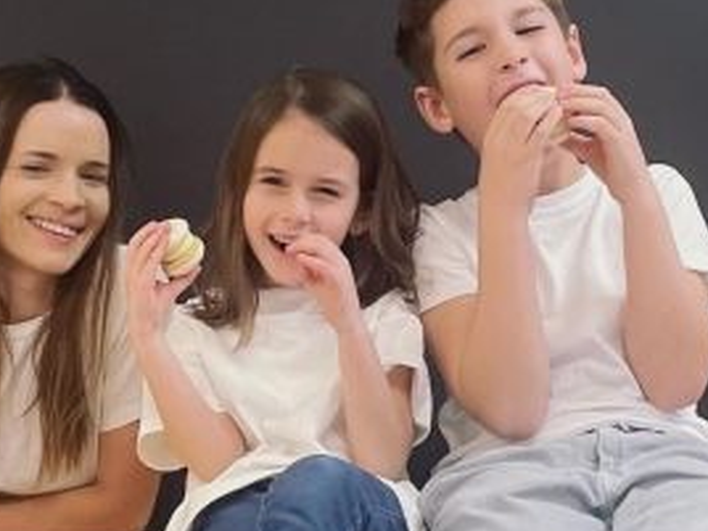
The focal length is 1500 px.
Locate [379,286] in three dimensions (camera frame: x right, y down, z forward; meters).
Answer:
(0.03, 0.03, 2.04)

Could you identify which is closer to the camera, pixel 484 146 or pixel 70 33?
pixel 484 146

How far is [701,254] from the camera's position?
1949 mm

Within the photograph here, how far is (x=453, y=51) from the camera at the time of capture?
1984 millimetres

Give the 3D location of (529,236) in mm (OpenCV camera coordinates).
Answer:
(220, -36, 1875)

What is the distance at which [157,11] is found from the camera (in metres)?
2.38

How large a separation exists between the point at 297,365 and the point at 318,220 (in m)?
0.19

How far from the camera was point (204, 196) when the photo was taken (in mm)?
2411

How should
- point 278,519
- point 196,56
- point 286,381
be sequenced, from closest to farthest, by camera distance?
1. point 278,519
2. point 286,381
3. point 196,56

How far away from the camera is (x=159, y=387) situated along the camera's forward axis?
188 cm

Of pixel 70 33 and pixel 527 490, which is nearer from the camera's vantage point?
pixel 527 490

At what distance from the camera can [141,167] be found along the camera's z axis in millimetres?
2410

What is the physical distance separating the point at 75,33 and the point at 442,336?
0.82 meters

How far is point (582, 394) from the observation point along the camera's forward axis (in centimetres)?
193

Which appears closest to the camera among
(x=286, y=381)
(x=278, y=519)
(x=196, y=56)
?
(x=278, y=519)

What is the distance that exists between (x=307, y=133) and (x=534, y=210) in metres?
0.32

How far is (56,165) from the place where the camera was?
2.11 meters

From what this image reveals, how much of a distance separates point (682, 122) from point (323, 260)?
77 centimetres

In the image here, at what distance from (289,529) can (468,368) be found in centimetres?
38

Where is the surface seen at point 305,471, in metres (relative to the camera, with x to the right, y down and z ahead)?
(-0.05, 0.23, 1.68)

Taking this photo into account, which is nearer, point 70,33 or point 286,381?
point 286,381

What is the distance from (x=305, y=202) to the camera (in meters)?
1.97

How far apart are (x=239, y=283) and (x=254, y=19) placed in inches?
21.5
